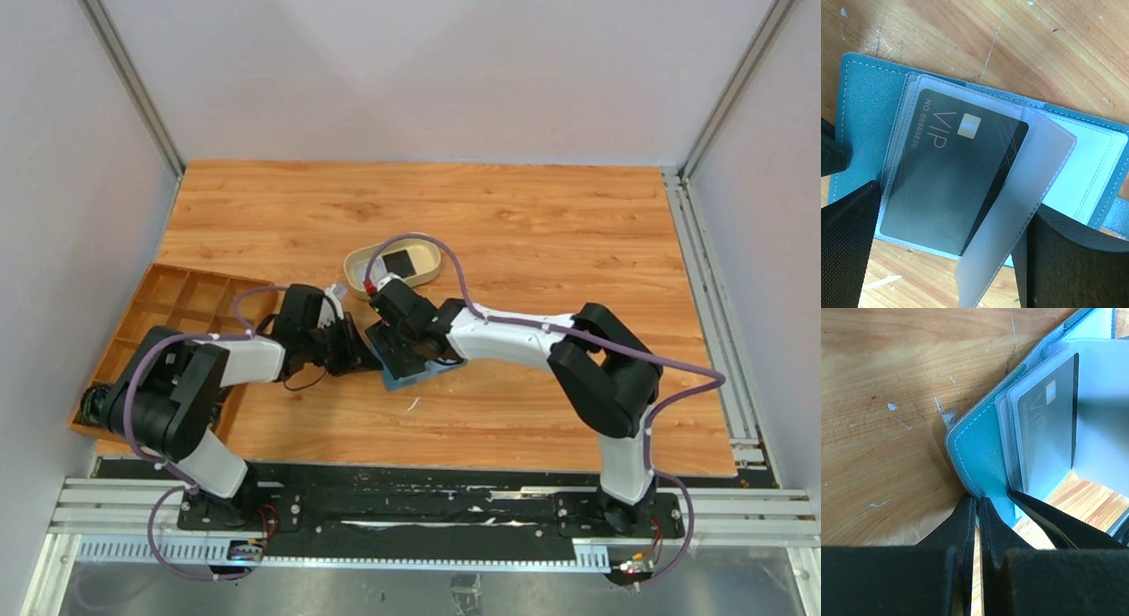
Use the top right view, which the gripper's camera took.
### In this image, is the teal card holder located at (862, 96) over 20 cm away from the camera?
no

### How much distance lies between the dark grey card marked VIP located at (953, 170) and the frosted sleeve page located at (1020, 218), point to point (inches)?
Measured point to point, the dark grey card marked VIP located at (953, 170) and the frosted sleeve page located at (1020, 218) are 1.7 in apart.

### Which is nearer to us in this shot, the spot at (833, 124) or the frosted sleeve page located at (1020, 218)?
Depth-wise, of the spot at (833, 124) and the frosted sleeve page located at (1020, 218), the nearer is the frosted sleeve page located at (1020, 218).

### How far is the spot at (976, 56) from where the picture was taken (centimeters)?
Relative to the camera, the spot at (976, 56) sits at a depth of 13.9 cm.

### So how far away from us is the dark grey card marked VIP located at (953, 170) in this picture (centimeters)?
The camera sees the dark grey card marked VIP located at (953, 170) at a depth of 13.9 cm.

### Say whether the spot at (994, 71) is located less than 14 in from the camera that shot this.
yes

